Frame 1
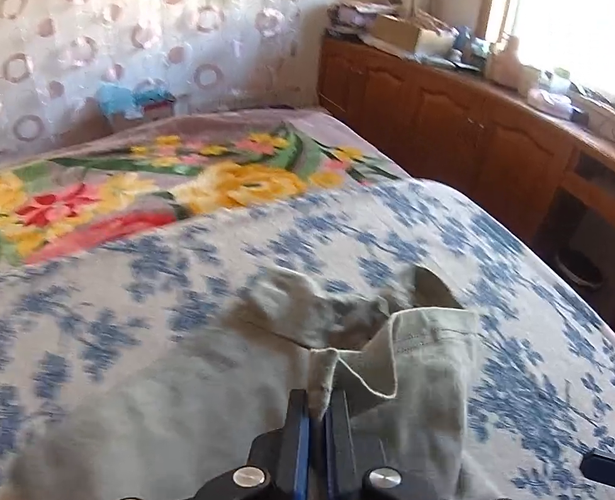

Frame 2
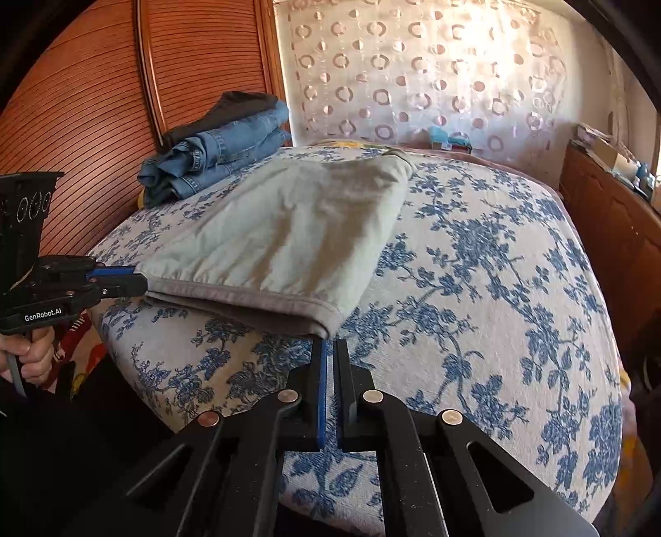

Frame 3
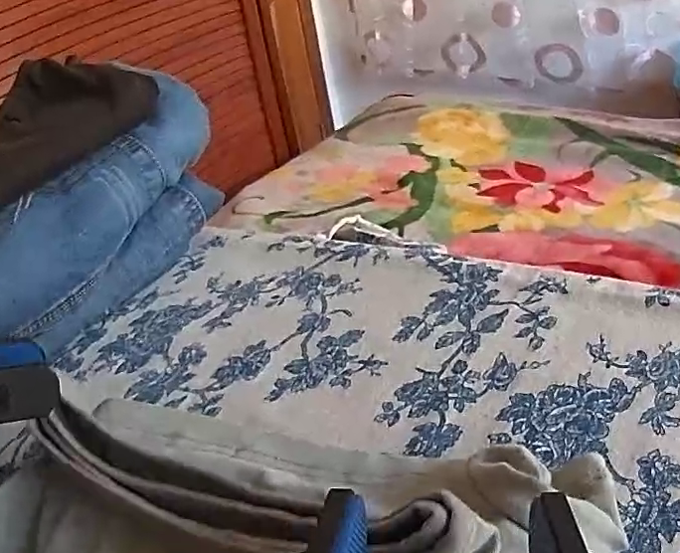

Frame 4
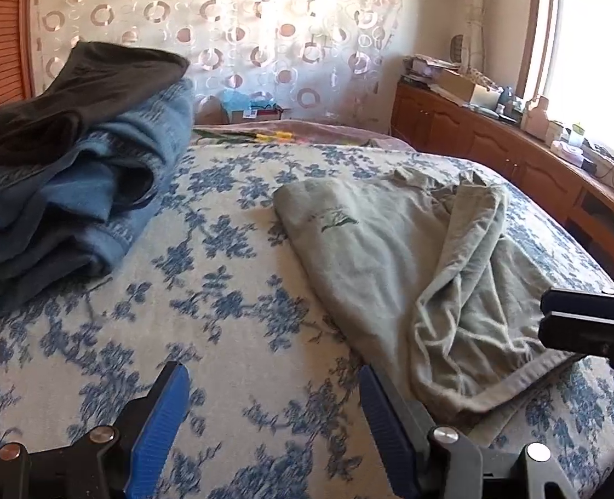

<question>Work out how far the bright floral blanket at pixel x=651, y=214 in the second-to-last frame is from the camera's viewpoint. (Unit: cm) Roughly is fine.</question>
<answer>Roughly 86 cm from the viewpoint.</answer>
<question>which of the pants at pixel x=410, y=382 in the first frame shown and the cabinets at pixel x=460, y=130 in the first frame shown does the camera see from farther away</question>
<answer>The farther one is the cabinets.</answer>
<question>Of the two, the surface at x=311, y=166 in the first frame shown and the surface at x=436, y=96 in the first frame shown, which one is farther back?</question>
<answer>That would be the surface at x=436, y=96 in the first frame shown.</answer>
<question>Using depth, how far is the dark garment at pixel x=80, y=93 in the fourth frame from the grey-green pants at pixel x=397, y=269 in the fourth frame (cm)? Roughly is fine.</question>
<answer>They're about 27 cm apart.</answer>
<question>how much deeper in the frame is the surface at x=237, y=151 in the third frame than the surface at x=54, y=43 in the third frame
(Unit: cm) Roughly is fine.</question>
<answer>About 41 cm further away.</answer>
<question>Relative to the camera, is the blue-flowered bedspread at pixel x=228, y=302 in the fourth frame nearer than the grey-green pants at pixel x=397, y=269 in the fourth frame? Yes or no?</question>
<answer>yes</answer>
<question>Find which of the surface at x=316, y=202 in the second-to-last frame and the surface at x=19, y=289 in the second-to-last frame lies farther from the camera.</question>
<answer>The surface at x=316, y=202 in the second-to-last frame is the farther one.</answer>
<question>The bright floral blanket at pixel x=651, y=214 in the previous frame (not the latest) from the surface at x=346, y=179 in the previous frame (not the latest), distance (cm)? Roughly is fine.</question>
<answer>Somewhere around 52 cm.</answer>
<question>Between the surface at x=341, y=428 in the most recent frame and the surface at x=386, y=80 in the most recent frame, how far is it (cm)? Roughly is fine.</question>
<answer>roughly 241 cm</answer>
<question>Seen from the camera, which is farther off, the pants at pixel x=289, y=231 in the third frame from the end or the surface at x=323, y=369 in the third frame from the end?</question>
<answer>The pants at pixel x=289, y=231 in the third frame from the end is the farther one.</answer>
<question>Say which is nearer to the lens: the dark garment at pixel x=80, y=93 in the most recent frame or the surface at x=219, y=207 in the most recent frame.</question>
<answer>The dark garment at pixel x=80, y=93 in the most recent frame.</answer>
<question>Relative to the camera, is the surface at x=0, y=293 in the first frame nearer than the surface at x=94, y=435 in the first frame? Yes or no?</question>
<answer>no</answer>
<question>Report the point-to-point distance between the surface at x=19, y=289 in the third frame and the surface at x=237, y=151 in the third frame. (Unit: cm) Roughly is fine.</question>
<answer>Looks like 102 cm.</answer>
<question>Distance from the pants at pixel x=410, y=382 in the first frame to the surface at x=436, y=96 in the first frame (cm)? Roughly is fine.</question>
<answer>That's roughly 157 cm.</answer>
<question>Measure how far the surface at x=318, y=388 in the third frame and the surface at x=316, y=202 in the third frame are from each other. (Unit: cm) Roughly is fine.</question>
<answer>I get 76 cm.</answer>
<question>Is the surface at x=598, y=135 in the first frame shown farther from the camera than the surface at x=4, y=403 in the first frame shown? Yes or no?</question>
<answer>yes</answer>
